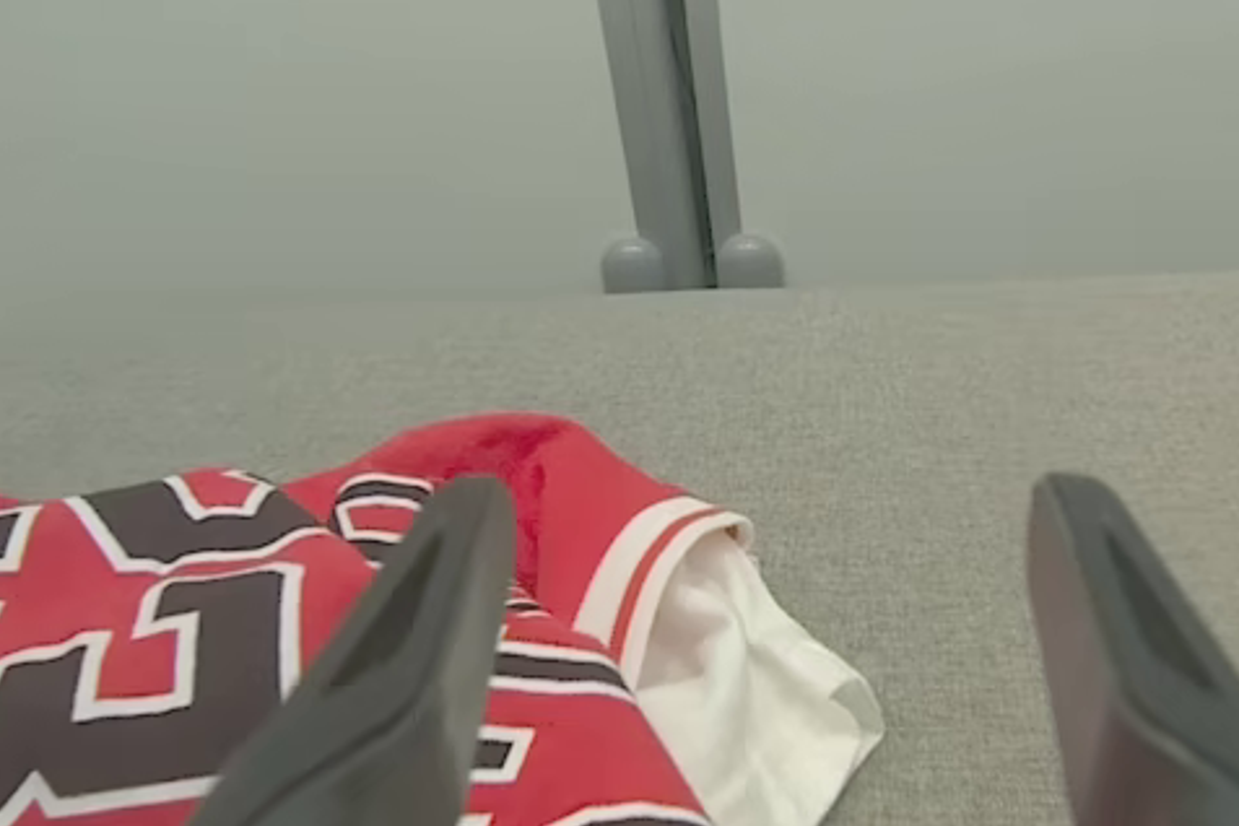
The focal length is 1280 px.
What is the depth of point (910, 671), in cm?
26.6
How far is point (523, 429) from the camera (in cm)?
28.7
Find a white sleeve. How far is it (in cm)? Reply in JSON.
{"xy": [762, 710], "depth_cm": 23.5}
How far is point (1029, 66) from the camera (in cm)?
69.8
